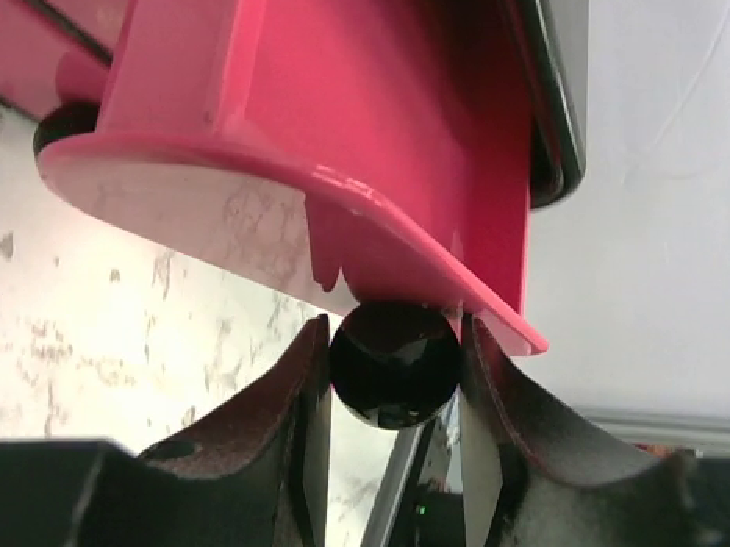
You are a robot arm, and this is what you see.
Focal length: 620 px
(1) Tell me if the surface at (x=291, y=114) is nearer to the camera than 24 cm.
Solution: Yep
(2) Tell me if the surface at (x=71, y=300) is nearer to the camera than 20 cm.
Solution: Nope
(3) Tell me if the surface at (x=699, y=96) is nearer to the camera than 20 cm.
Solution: Nope
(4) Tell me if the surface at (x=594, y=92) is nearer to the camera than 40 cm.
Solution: Nope
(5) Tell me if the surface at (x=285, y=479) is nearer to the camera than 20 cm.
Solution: Yep
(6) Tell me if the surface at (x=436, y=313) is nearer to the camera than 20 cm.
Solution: Yep
